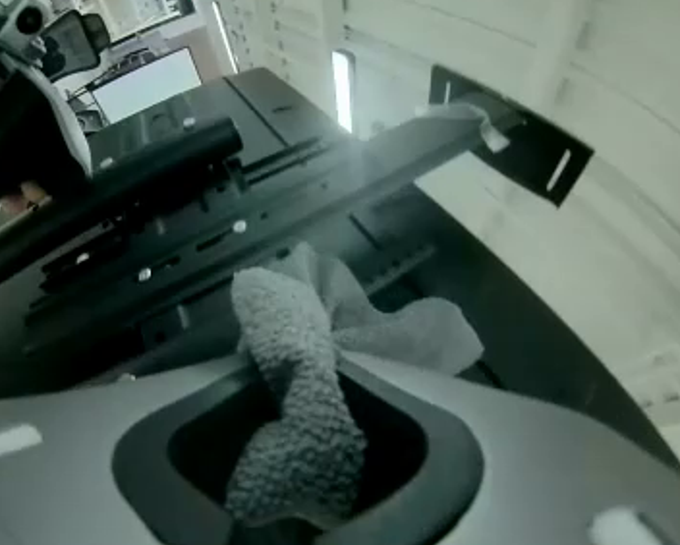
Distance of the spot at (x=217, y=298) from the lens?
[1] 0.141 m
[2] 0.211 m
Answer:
2
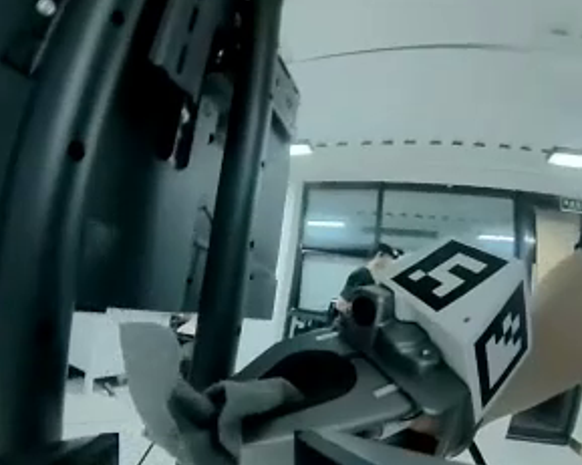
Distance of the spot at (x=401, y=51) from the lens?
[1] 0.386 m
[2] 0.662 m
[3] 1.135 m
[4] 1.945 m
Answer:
4
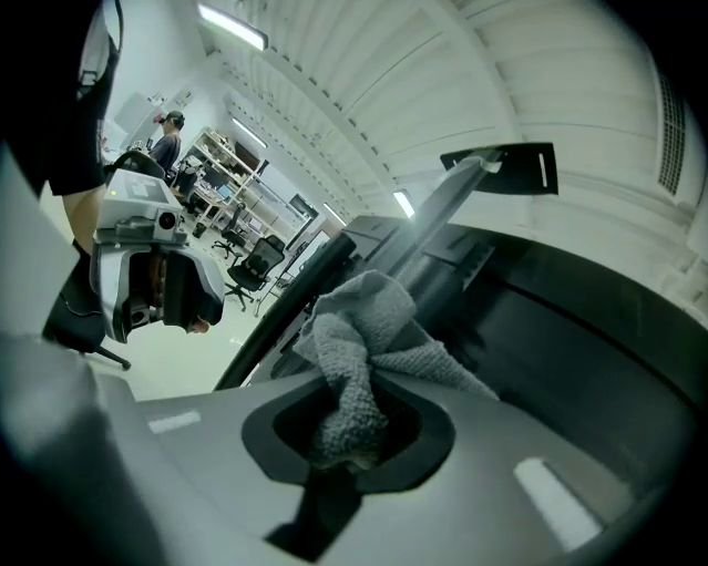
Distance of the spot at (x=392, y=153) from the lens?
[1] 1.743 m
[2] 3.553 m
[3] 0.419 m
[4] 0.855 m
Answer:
1
